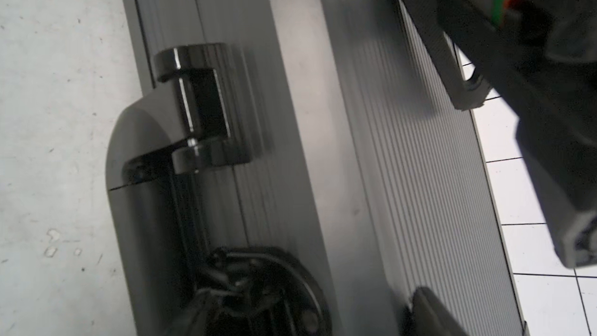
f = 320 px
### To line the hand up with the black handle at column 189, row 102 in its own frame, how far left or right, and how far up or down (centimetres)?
Left by 4.2 centimetres, then up by 5.2 centimetres

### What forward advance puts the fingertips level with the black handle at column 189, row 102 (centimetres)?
2.4 centimetres

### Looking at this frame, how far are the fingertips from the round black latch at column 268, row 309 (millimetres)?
22 millimetres

